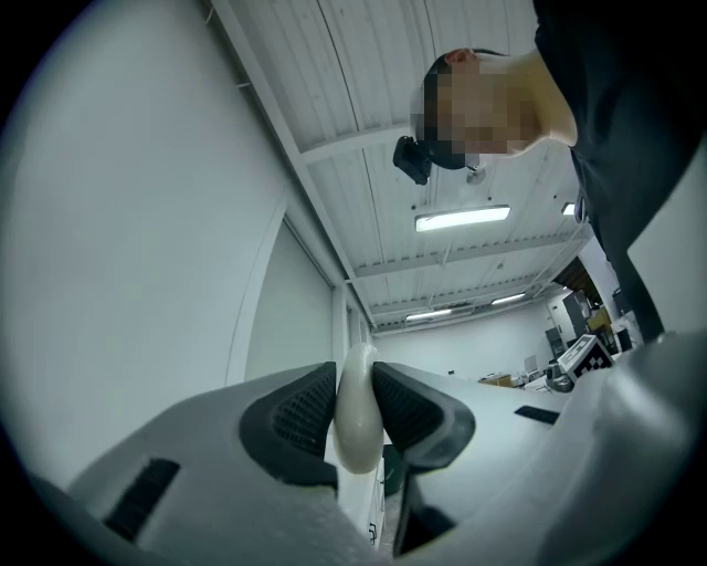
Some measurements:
### Depth reading at the surface at (465, 355)? Give it in cm.
431

### So how far away from us is the surface at (405, 218) in this picture? Give it in cm.
200

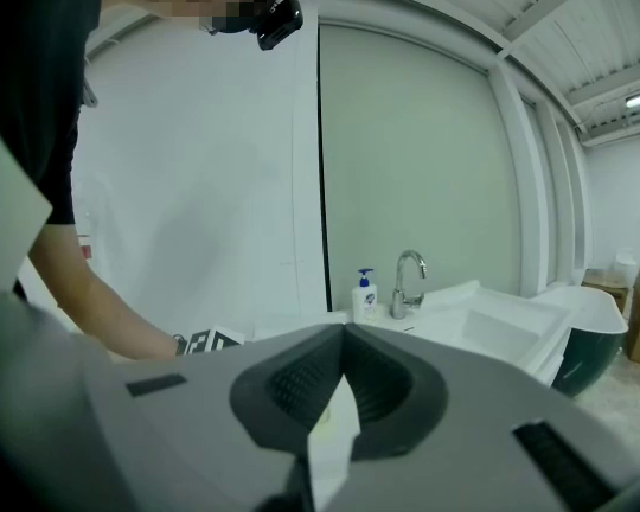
### Depth reading at the surface at (435, 294)? Give it in cm.
71

### So how far away from us is the surface at (240, 165) in this picture? Give it in cm.
57

